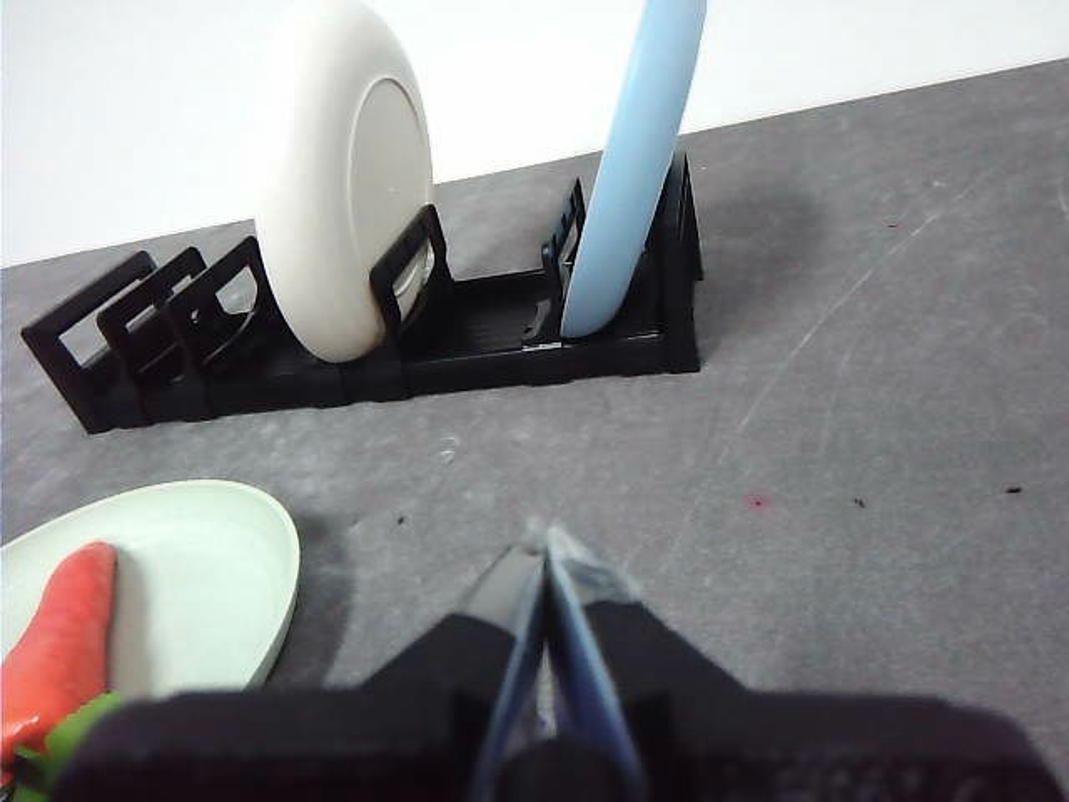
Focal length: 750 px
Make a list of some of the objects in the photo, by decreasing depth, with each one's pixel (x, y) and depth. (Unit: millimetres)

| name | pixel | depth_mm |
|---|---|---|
| black dish rack | [146, 343] | 483 |
| white plate | [344, 166] | 367 |
| white plate | [206, 578] | 340 |
| light blue plate | [640, 146] | 303 |
| red toy carrot | [59, 664] | 269 |

